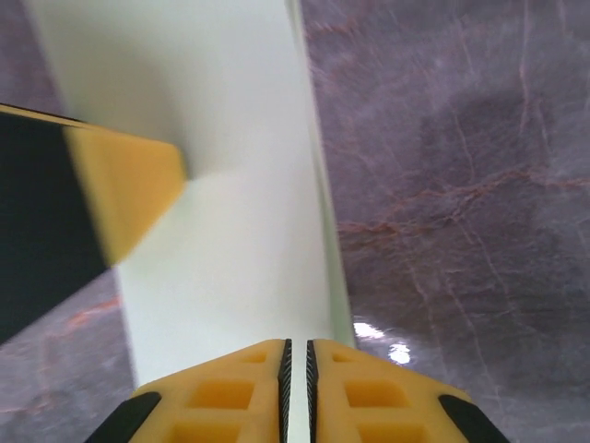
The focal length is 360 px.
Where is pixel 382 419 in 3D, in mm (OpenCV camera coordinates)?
(13, 32, 57)

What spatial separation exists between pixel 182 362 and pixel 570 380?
0.417 ft

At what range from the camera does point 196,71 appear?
114 millimetres

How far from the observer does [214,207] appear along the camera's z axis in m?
0.122

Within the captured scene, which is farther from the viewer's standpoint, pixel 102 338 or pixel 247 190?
pixel 102 338

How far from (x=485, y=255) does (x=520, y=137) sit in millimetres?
29

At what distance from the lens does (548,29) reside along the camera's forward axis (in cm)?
7.6

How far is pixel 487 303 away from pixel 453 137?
0.043m

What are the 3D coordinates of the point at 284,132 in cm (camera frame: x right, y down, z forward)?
(-0.4, -2.5, 10.6)

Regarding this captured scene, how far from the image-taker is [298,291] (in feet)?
0.375

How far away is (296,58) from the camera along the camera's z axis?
0.100 meters

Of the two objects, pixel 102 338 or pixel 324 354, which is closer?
pixel 324 354

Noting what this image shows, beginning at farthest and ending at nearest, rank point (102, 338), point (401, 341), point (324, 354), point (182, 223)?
point (102, 338)
point (182, 223)
point (401, 341)
point (324, 354)

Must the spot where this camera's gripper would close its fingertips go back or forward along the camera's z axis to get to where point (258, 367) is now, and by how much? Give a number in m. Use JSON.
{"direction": "back", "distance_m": 0.021}

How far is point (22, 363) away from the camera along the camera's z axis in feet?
0.646

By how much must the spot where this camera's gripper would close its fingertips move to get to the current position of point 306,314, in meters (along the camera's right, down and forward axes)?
(0.002, -0.005, 0.021)

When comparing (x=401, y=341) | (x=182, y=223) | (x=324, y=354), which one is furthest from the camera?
(x=182, y=223)

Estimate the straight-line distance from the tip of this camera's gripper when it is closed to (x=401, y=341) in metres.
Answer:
0.031

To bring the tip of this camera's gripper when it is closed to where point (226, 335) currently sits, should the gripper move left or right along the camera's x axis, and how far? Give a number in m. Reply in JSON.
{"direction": "left", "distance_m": 0.027}

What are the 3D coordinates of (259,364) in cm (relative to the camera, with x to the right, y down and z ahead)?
(-0.8, 3.0, 7.4)

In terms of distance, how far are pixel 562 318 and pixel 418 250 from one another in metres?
0.036

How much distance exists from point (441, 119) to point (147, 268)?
0.116 metres

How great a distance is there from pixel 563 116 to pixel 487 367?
0.064 metres

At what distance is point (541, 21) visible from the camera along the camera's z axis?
0.076m

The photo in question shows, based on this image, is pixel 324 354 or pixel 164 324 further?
pixel 164 324

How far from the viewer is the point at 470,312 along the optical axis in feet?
0.307

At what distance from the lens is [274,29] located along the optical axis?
3.98 inches
